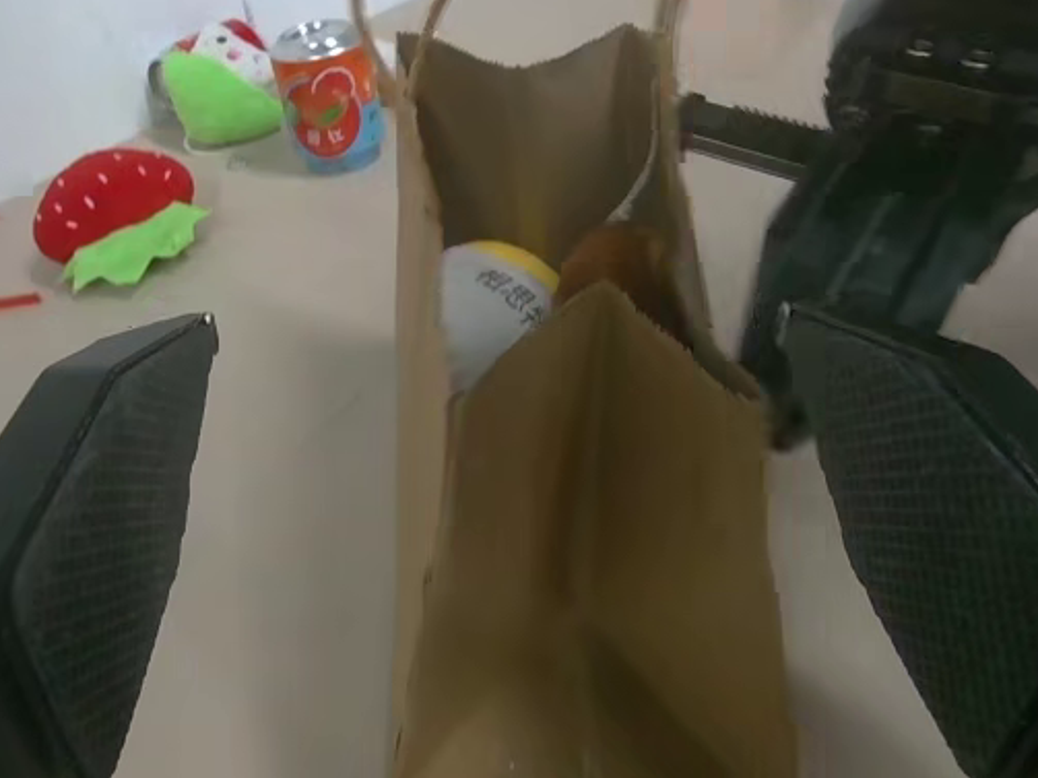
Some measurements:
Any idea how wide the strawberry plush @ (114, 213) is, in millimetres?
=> 92 millimetres.
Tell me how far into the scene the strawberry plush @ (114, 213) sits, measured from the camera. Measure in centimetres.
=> 46.6 centimetres.
